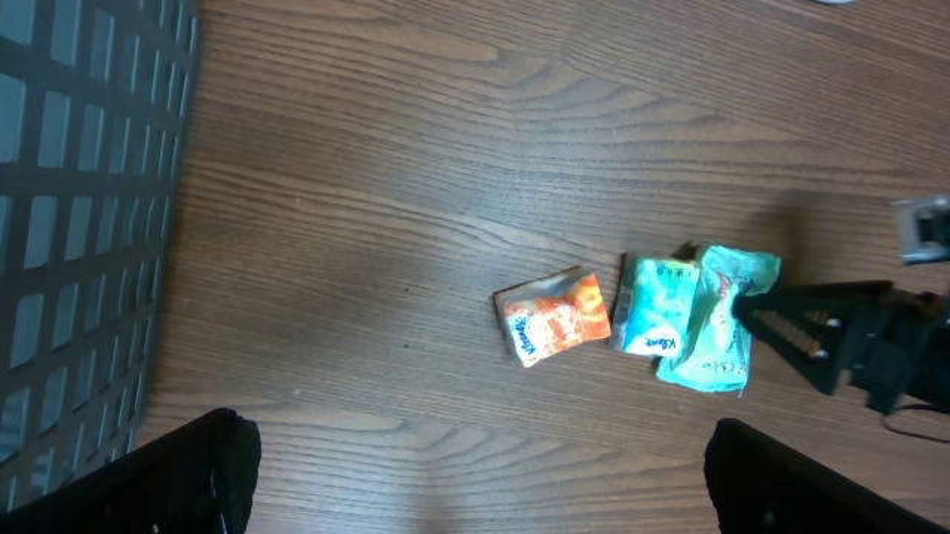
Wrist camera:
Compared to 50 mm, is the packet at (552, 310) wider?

yes

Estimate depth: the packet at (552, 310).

34.0 cm

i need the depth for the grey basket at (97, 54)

18.5 cm

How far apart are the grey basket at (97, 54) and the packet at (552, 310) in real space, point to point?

27.8 cm

